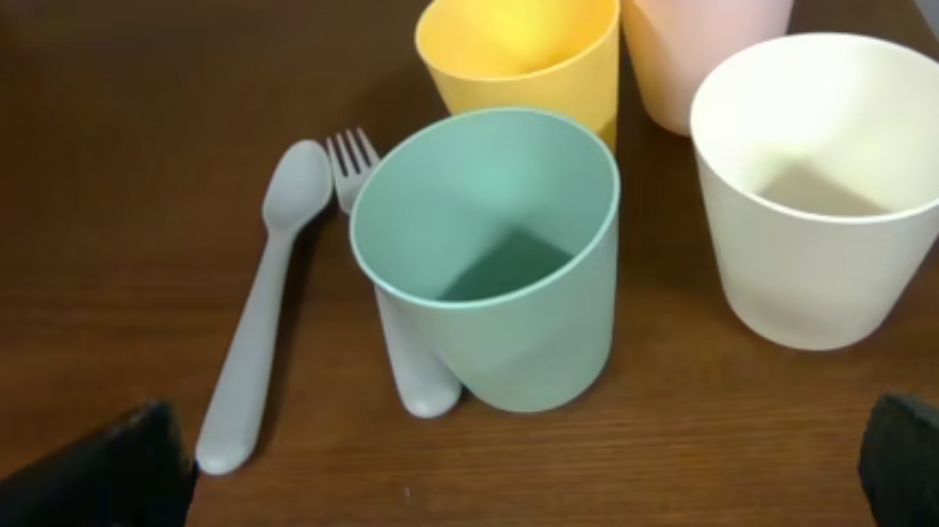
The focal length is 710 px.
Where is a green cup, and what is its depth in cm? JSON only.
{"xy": [484, 214], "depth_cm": 25.1}
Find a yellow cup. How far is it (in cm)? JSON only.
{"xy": [519, 27], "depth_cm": 29.9}
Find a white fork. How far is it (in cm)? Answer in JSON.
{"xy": [428, 386], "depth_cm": 25.2}
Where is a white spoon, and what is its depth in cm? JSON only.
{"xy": [301, 184], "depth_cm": 33.2}
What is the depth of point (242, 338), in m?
0.28
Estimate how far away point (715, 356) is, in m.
0.25
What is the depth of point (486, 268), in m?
0.27
